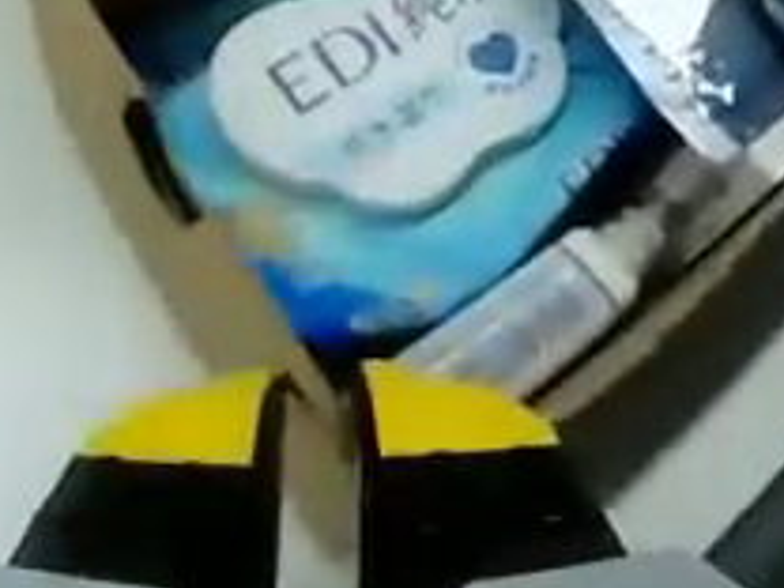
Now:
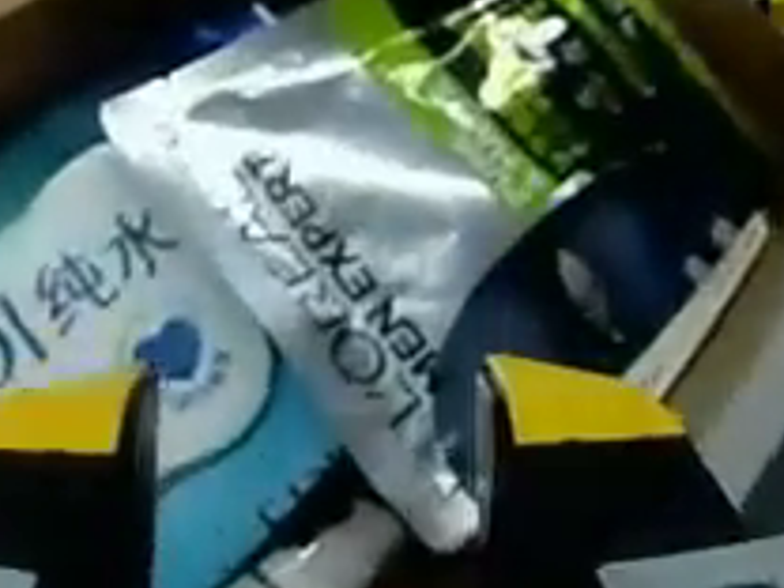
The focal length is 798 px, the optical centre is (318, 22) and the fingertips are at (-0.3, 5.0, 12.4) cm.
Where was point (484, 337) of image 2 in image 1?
[719, 40]
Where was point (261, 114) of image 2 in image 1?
out of view
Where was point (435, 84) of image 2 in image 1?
out of view
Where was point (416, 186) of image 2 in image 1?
out of view
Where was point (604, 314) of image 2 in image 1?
out of view
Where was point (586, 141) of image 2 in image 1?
out of view
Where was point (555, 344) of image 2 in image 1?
[769, 53]
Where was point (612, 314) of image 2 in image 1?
out of view
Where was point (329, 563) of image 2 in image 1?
[612, 247]
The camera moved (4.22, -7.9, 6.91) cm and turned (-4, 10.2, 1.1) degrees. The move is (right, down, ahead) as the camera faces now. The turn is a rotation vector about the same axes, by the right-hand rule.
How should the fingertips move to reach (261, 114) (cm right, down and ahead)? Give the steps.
Same point in image 1: out of view, so can't triangulate
Estimated depth ≈ 17.9 cm
Right of the camera = (x − centre x) × depth / focal length = (261 − 318) × 17.9 / 798 = -1.3 cm
Down from the camera = (y − centre y) × depth / focal length = (114 − 22) × 17.9 / 798 = 2.1 cm
From the fingertips = (right, down, depth) − fingertips = (-1.3, 2.1, 17.9) − (-0.3, 5.0, 12.4) = (-1.0, -2.9, 5.5) cm
Between the fingers? no
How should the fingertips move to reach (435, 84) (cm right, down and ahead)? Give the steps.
Same point in image 1: out of view, so can't triangulate
Estimated depth ≈ 19.5 cm
Right of the camera = (x − centre x) × depth / focal length = (435 − 318) × 19.5 / 798 = 2.9 cm
Down from the camera = (y − centre y) × depth / focal length = (84 − 22) × 19.5 / 798 = 1.5 cm
From the fingertips = (right, down, depth) − fingertips = (2.9, 1.5, 19.5) − (-0.3, 5.0, 12.4) = (3.2, -3.5, 7.1) cm
Between the fingers? no
